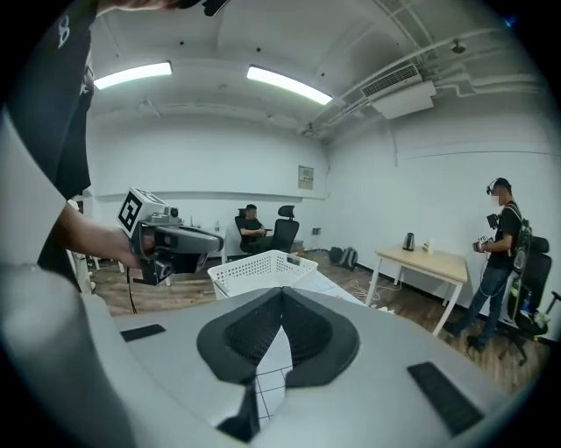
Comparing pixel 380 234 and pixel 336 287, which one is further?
pixel 380 234

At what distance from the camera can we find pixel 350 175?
8.998ft

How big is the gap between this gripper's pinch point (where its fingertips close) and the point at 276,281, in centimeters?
61.3

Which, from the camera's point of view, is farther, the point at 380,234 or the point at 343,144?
the point at 343,144

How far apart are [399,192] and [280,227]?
2138mm

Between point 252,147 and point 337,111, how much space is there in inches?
75.80

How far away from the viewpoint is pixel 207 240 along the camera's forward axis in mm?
183

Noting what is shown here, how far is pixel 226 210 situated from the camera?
103.98 inches

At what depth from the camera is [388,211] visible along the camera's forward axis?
2012 mm

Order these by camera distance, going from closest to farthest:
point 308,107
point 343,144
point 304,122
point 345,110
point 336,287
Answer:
1. point 336,287
2. point 345,110
3. point 308,107
4. point 304,122
5. point 343,144

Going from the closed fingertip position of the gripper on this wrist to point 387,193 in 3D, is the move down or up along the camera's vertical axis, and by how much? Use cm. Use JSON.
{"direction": "up", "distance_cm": 59.9}

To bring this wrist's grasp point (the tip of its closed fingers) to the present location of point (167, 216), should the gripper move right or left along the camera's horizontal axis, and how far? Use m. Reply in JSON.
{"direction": "left", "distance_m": 0.197}

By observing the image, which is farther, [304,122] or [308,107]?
[304,122]

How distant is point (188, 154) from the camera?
2120 mm

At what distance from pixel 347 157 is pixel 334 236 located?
6.523 ft

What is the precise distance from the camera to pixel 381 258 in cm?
132.1

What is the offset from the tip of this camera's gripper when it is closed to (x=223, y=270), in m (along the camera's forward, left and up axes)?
(0.362, 0.216, -0.128)

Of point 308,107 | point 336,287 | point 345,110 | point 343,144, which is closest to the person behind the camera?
point 336,287

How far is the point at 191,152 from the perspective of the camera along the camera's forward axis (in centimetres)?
213.3

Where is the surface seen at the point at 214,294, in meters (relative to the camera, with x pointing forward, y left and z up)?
(1.593, 0.940, -0.985)

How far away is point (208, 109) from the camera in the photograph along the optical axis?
6.344ft

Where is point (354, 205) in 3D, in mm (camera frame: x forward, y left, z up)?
(2695, -1595, 408)

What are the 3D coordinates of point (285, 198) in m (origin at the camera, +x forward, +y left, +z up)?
(3.094, -0.075, 0.604)

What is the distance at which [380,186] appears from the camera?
6.946ft

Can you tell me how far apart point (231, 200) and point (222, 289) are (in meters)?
2.58

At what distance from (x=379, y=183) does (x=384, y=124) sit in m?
1.18

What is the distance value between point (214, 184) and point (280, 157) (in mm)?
1561
